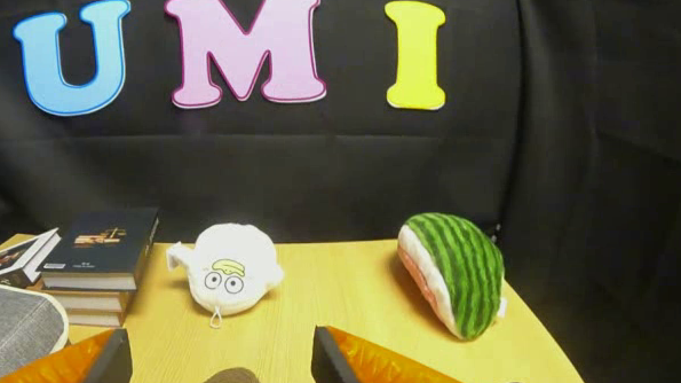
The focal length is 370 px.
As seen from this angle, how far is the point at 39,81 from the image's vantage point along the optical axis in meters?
0.67

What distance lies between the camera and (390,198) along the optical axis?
1.04 m

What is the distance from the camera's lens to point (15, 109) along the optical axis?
2.221 ft

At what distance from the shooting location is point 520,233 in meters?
1.16

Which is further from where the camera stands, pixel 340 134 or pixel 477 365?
pixel 340 134

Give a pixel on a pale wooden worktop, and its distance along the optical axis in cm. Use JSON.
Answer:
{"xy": [287, 291], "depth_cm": 68.5}

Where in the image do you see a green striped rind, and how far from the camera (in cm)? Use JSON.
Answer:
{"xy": [454, 274], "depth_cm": 53.1}

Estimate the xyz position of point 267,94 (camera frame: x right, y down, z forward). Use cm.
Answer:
(-16.4, -26.2, 84.6)

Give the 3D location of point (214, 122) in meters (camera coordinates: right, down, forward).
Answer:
(-0.293, -0.190, 0.840)

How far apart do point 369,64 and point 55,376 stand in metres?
0.93

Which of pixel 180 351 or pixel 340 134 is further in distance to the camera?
pixel 340 134

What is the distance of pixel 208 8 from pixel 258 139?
38.2cm

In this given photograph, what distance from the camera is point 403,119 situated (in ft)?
3.16

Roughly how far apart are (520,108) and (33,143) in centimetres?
139.3

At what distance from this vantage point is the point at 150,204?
0.87m

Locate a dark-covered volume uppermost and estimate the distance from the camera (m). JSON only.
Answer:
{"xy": [100, 258], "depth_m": 0.502}

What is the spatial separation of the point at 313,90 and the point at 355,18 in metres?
0.23

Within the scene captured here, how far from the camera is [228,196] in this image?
919 millimetres

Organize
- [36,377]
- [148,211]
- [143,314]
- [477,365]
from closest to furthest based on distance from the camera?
[36,377], [477,365], [143,314], [148,211]

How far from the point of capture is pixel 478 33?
0.93m
